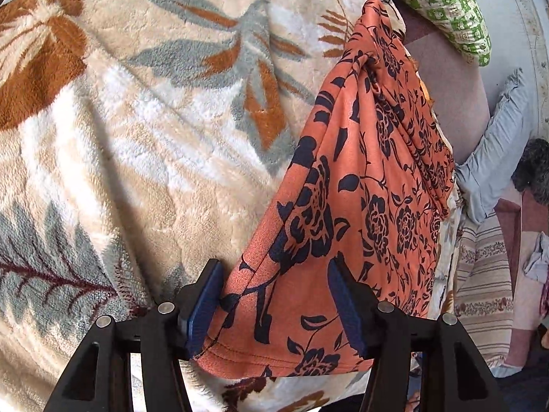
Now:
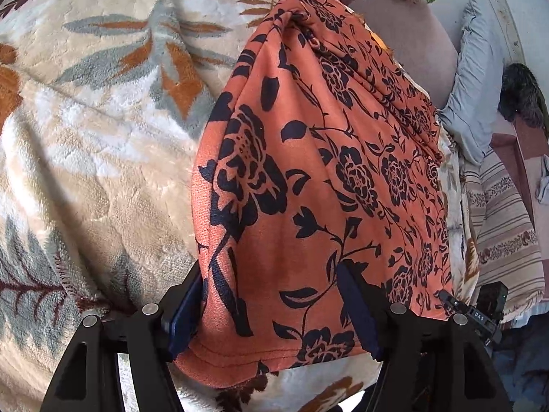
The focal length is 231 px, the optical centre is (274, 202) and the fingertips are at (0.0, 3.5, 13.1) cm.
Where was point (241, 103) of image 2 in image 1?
[321, 153]
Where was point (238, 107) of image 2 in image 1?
[319, 157]
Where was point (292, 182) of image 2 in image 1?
[337, 229]
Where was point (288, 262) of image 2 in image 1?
[315, 294]
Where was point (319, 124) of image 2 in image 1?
[362, 173]
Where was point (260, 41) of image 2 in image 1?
[338, 86]
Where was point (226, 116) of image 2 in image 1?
[308, 164]
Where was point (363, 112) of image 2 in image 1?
[396, 163]
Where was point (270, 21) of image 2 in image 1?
[349, 63]
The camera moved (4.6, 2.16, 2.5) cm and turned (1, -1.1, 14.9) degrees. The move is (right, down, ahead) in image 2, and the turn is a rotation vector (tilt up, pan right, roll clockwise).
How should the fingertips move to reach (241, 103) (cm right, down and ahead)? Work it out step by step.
In image 1: (321, 153)
Lens distortion: small
Without the rotation = (321, 153) rotated by (-1, 1.1, -14.9) degrees = (312, 146)
Disparity in x = 312 − 241 = 71 px
Pixels from centre = 312 − 274 = 38 px
Depth = (focal length × move right − pixels from centre × move ahead) / disparity = (231 × 4.6 − 38 × 2.5) / 71 = (1062.6 − 95) / 71 = 967.6 / 71 = 13.6 cm
Right of the camera ≈ -2.1 cm
Down from the camera ≈ -6.3 cm
Offset = (right, down, depth) − fingertips = (-2.1, -6.3, 13.6) − (0.0, 3.5, 13.1) = (-2.1, -9.8, 0.5) cm
Between the fingers? no
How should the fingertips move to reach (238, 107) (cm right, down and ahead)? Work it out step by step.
In image 1: (319, 157)
Lens distortion: small
Without the rotation = (319, 157) rotated by (-1, 1.1, -14.9) degrees = (311, 150)
Disparity in x = 311 − 238 = 73 px
Pixels from centre = 311 − 274 = 37 px
Depth = (focal length × move right − pixels from centre × move ahead) / disparity = (231 × 4.6 − 37 × 2.5) / 73 = (1062.6 − 92.5) / 73 = 970.1 / 73 = 13.3 cm
Right of the camera ≈ -2.2 cm
Down from the camera ≈ -5.9 cm
Offset = (right, down, depth) − fingertips = (-2.2, -5.9, 13.3) − (0.0, 3.5, 13.1) = (-2.2, -9.4, 0.2) cm
Between the fingers? no
